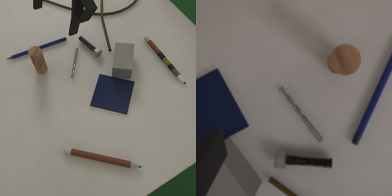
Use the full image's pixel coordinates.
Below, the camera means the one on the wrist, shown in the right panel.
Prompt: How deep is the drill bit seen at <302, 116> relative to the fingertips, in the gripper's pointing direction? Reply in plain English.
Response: Moving straight along its axis, the tool tip reaches the level of the drill bit seen at <302, 116> after 0.114 m.

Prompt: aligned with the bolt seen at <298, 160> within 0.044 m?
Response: no

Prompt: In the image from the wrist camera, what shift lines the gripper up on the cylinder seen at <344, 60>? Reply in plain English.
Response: To aim the arm at the cylinder seen at <344, 60>, jog it 0.027 m to the right and 0.018 m up.

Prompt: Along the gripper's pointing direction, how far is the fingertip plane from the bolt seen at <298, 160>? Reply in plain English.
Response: For the fingertips to be even with the bolt seen at <298, 160>, the arm must advance 0.088 m.

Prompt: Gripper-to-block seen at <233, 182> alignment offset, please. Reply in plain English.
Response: Before approaching the block seen at <233, 182>, the arm must first move 0.084 m to the left and 0.109 m down.

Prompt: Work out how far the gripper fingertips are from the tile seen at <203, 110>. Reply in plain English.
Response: The gap between the jaw tips and the tile seen at <203, 110> is about 0.187 m.

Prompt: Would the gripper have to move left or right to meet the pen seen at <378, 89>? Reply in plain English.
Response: Measured against the claw, the pen seen at <378, 89> lies right.

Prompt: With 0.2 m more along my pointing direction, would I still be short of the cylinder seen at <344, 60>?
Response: no

